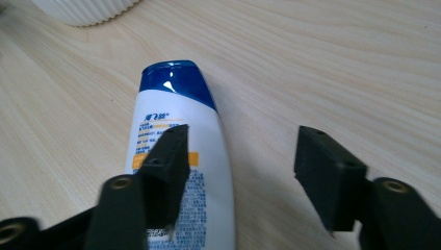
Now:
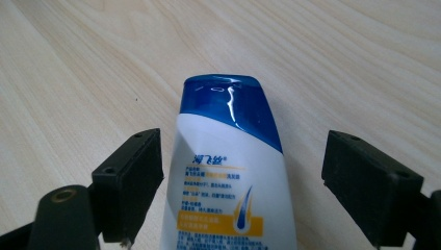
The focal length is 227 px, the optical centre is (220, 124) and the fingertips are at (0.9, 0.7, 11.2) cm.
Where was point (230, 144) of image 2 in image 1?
[171, 104]
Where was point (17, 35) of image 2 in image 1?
[19, 68]
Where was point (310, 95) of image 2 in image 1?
[246, 76]
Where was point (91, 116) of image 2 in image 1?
[75, 117]
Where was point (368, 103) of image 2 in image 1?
[291, 75]
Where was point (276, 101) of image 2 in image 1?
[219, 84]
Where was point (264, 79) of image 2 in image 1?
[210, 70]
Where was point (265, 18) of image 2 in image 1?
[210, 28]
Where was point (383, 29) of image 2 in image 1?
[298, 23]
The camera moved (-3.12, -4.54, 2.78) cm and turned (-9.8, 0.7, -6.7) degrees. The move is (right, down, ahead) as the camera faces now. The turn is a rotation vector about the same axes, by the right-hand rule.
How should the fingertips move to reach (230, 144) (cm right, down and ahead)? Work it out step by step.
Same point in image 1: (171, 104)
Lens distortion: small
Without the rotation = (171, 104) rotated by (9.8, -0.7, 6.7) degrees = (172, 58)
Disparity in y = 58 - 144 = -86 px
Pixels from centre = 58 - 124 = -66 px
Depth = (focal length * move down - pixels from centre * move ahead) / disparity = (227 * (-4.54) - (-66) * 2.78) / (-86) = (-1030.58 - (-183.48)) / (-86) = -847.1 / (-86) = 9.8 cm
Right of the camera = (x - centre x) * depth / focal length = (230 - 220) * 9.8 / 227 = 0.4 cm
Down from the camera = (y - centre y) * depth / focal length = (144 - 124) * 9.8 / 227 = 0.9 cm
From the fingertips = (right, down, depth) - fingertips = (0.4, 0.9, 9.8) - (0.9, 0.7, 11.2) = (-0.5, 0.2, -1.4) cm
Is that point where the fingertips would close? yes
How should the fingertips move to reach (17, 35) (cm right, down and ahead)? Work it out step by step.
Same point in image 1: (19, 68)
Lens distortion: small
Without the rotation = (19, 68) rotated by (9.8, -0.7, 6.7) degrees = (11, -2)
Disparity in y = -2 - 35 = -37 px
Pixels from centre = -2 - 124 = -126 px
Depth = (focal length * move down - pixels from centre * move ahead) / disparity = (227 * (-4.54) - (-126) * 2.78) / (-37) = (-1030.58 - (-350.28)) / (-37) = -680.3 / (-37) = 18.4 cm
Right of the camera ≈ -16.6 cm
Down from the camera ≈ -7.3 cm
From the fingertips = (right, down, depth) - fingertips = (-16.6, -7.3, 18.4) - (0.9, 0.7, 11.2) = (-17.5, -8.0, 7.2) cm
Is that point where the fingertips would close? no
